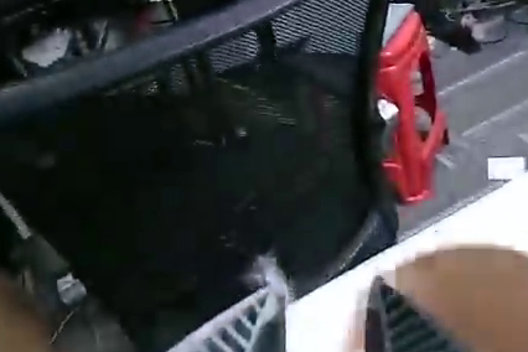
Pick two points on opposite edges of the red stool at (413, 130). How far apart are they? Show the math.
True size ≈ 46.7 cm
Opposite edges: (404, 18), (419, 201)
Size in pixels = √((419 - 404)² + (201 - 18)²) = 184 px
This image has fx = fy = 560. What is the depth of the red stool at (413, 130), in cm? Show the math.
Depth = focal length · true size / size in pixels = 560 · 46.7 / 184 = 142.1 cm
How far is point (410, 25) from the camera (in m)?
1.361
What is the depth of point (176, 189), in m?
0.571
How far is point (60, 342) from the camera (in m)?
1.430
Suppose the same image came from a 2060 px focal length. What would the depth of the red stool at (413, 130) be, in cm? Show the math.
Depth = focal length · true size / size in pixels = 2060 · 46.7 / 184 = 522.8 cm
